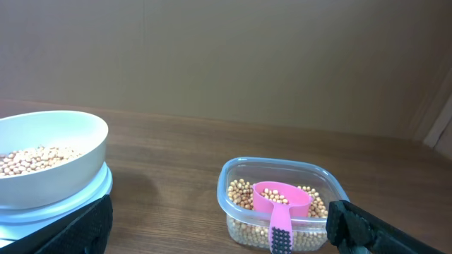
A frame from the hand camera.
The side of the gripper that the white bowl seen at (74, 129) is on is the left.
The gap from the gripper tips to the pink plastic scoop seen at (281, 211) is around 7 inches.
Relative to my fingers, the scale seen at (24, 221) is on my left.
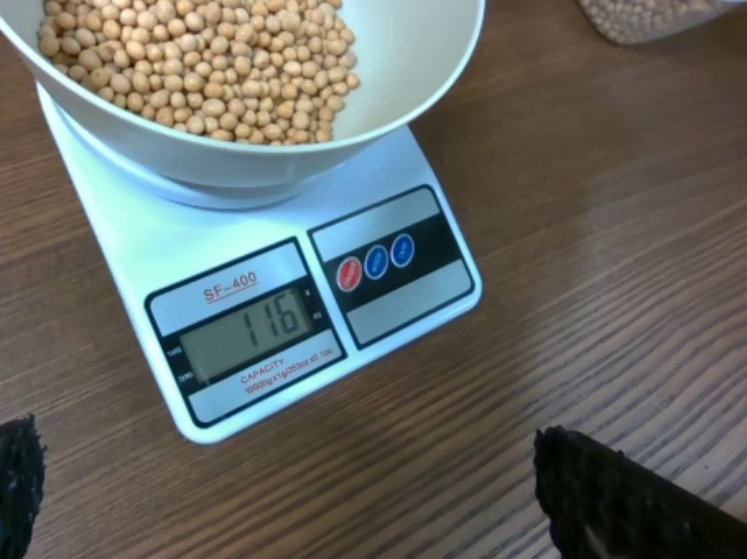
The side of the gripper that the bowl seen at (412, 10) is on is the right.
The gap from the gripper tips to the scale seen at (285, 280) is around 5 inches.
